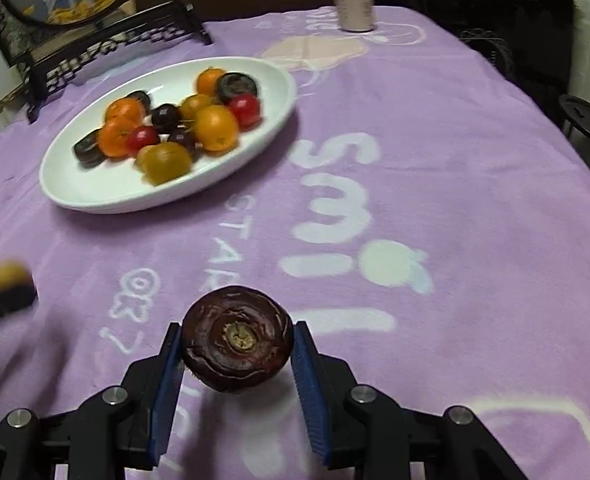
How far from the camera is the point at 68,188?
0.249 m

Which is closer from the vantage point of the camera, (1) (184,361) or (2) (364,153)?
(1) (184,361)

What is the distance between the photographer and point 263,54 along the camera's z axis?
433mm

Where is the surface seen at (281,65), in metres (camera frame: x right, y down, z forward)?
(-0.010, -0.224, 0.389)

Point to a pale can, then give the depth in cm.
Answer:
[354,7], 44.4 cm

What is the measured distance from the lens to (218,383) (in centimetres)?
10.4

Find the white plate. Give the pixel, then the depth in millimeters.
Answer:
(71, 189), 250 millimeters

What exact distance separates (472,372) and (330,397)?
0.097m

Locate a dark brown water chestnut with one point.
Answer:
(237, 340)

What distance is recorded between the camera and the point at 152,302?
18.1 cm

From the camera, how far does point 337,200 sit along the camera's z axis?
21.8 cm

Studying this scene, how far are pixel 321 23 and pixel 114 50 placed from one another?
407 mm

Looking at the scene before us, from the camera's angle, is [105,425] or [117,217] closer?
[105,425]

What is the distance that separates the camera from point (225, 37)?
0.536 m

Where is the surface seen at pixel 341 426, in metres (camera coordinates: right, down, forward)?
(0.013, 0.043, 0.069)

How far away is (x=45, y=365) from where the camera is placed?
152 mm

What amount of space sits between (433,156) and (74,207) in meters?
0.269

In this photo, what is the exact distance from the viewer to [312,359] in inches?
3.75

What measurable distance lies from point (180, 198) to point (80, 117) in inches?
8.65

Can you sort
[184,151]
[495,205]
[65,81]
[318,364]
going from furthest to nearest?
1. [65,81]
2. [184,151]
3. [495,205]
4. [318,364]
